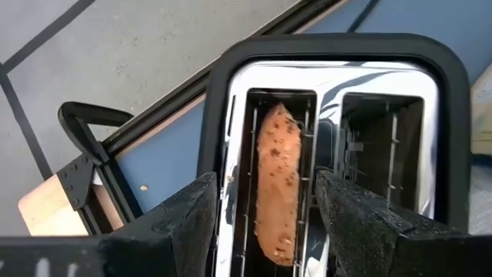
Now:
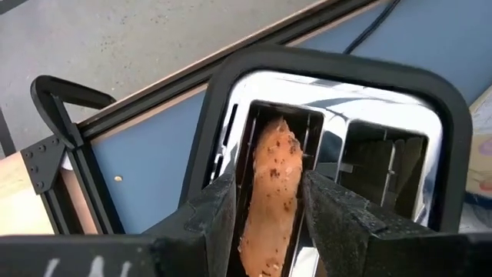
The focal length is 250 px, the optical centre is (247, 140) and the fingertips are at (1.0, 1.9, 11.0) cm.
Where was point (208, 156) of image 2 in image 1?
[215, 147]
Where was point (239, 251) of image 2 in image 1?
[256, 234]
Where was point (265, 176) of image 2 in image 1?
[267, 157]
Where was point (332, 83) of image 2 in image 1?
[325, 62]
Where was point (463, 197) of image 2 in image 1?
[469, 160]
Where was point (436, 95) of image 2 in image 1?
[427, 56]
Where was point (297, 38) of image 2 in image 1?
[298, 28]
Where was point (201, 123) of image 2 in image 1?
[205, 118]
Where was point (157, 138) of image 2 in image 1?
[175, 146]
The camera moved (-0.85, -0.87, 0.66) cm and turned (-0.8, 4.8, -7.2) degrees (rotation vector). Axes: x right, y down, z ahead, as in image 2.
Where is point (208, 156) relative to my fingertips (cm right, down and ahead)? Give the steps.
In image 1: (215, 147)
Lens distortion: small
Without the rotation = (215, 147) rotated by (0.8, -4.8, 7.2) degrees = (193, 138)
Parallax in y = 138 − 156 = -18 px
Pixels from centre = 138 − 140 = -2 px
Depth = (focal length × move down − pixels from centre × move ahead) ÷ parallax = (250 × (-0.87) − (-2) × 0.66) ÷ (-18) = (-217.5 − (-1.32)) ÷ (-18) = -216.18 ÷ (-18) = 12.0 cm
Right of the camera = (x − centre x) × depth ÷ focal length = (208 − 247) × 12.0 ÷ 250 = -1.9 cm
Down from the camera = (y − centre y) × depth ÷ focal length = (156 − 140) × 12.0 ÷ 250 = 0.8 cm
From the fingertips = (right, down, depth) − fingertips = (-1.9, 0.8, 12.0) − (1.0, 1.9, 11.0) = (-2.9, -1.1, 1.0) cm
Between the fingers? maybe
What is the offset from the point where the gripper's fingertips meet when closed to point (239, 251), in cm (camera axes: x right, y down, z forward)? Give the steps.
In image 1: (256, 234)
Lens distortion: small
Without the rotation = (256, 234) rotated by (0.8, -4.8, 7.2) degrees = (223, 229)
Parallax in y = 229 − 251 = -22 px
Pixels from centre = 229 − 140 = 89 px
Depth = (focal length × move down − pixels from centre × move ahead) ÷ parallax = (250 × (-0.87) − 89 × 0.66) ÷ (-22) = (-217.5 − 58.74) ÷ (-22) = -276.24 ÷ (-22) = 12.6 cm
Right of the camera = (x − centre x) × depth ÷ focal length = (239 − 247) × 12.6 ÷ 250 = -0.4 cm
Down from the camera = (y − centre y) × depth ÷ focal length = (251 − 140) × 12.6 ÷ 250 = 5.6 cm
From the fingertips = (right, down, depth) − fingertips = (-0.4, 5.6, 12.6) − (1.0, 1.9, 11.0) = (-1.4, 3.7, 1.6) cm
Between the fingers? no
